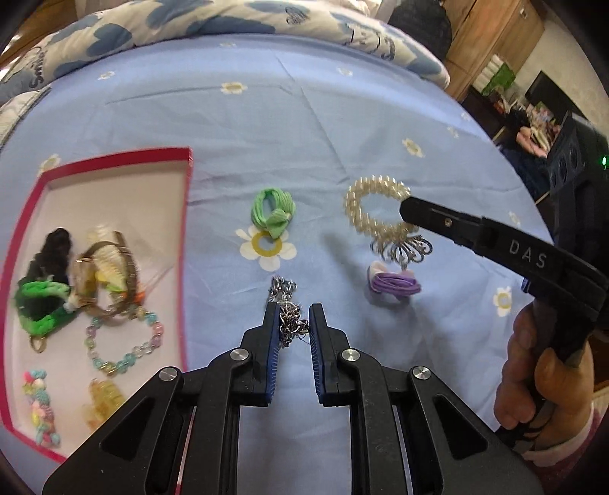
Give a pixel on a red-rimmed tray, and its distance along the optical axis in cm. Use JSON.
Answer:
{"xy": [139, 203], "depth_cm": 18.6}

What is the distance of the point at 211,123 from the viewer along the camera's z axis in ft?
0.848

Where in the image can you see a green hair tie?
(273,211)

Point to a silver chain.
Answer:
(286, 305)

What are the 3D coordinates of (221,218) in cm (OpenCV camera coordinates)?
(-6.4, -2.9, 20.1)

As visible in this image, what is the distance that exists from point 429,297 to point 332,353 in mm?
178

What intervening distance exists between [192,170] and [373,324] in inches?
9.00

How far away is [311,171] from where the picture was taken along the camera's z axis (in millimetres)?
254

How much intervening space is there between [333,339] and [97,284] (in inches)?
7.14

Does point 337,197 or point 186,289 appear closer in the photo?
point 186,289

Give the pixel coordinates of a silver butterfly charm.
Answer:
[402,249]

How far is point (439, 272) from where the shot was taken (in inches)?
8.99

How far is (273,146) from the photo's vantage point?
26.0cm

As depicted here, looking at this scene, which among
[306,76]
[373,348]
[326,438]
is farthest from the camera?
[306,76]

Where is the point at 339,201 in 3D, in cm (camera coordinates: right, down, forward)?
(4.8, -5.2, 24.2)

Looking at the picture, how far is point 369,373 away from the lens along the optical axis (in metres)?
0.065

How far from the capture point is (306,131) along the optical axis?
0.949ft

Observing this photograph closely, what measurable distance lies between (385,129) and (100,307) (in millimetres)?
461

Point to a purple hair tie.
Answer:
(394, 284)

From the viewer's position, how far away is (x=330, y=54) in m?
0.534

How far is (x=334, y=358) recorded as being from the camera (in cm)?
7.7

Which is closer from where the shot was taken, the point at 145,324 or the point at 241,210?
the point at 145,324
